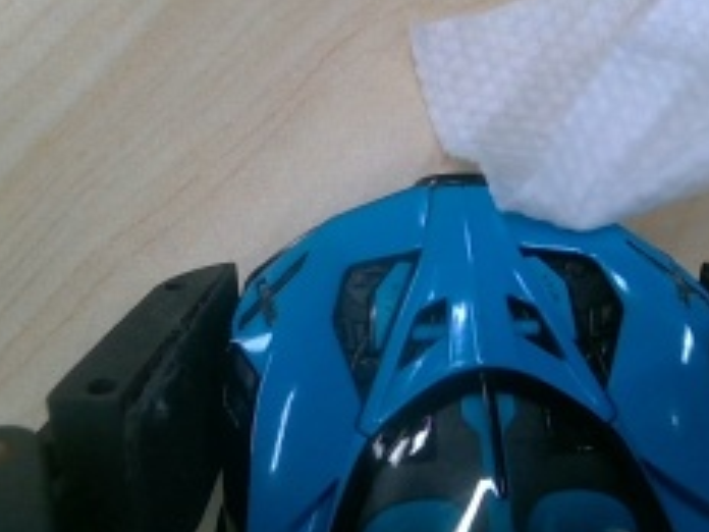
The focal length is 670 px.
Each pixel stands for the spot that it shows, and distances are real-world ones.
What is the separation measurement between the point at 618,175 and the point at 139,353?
6.1 cm

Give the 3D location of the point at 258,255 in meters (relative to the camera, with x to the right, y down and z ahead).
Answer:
(-0.016, -0.002, 0.113)

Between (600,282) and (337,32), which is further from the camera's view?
(337,32)

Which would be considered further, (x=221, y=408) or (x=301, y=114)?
(x=301, y=114)

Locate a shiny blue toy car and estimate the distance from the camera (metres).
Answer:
(490, 417), 0.070 metres

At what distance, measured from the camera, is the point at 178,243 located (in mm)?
114

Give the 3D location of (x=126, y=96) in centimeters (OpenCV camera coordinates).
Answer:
(-4.0, -3.0, 12.1)

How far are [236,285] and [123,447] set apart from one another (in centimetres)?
3.8

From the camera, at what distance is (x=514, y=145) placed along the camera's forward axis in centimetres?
11.0

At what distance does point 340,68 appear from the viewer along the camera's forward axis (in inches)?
4.80

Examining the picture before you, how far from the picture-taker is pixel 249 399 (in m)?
0.075

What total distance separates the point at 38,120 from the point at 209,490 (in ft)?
0.243

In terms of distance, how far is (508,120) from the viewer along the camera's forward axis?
116 millimetres

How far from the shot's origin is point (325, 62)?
122mm

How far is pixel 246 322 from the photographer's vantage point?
0.261ft

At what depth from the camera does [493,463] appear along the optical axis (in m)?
0.069
